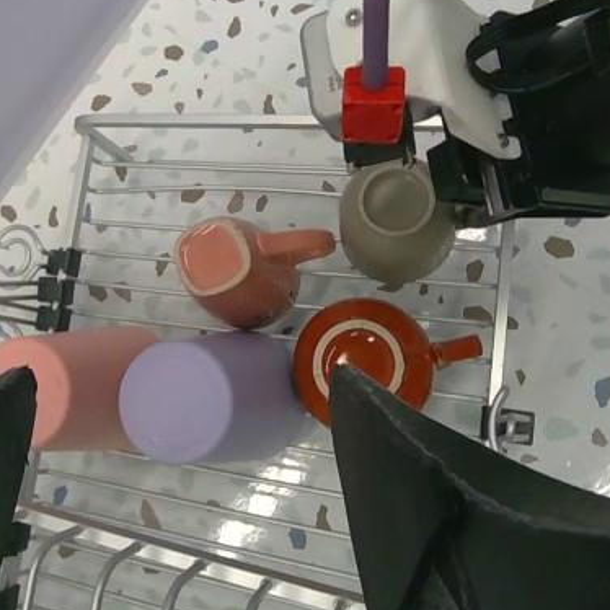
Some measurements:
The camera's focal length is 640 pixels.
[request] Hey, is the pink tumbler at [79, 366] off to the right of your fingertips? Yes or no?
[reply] no
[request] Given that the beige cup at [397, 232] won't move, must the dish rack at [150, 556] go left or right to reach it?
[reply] right
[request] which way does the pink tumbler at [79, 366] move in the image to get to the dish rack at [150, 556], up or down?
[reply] down
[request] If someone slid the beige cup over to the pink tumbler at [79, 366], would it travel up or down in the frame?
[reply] down
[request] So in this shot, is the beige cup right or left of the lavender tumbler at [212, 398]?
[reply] right
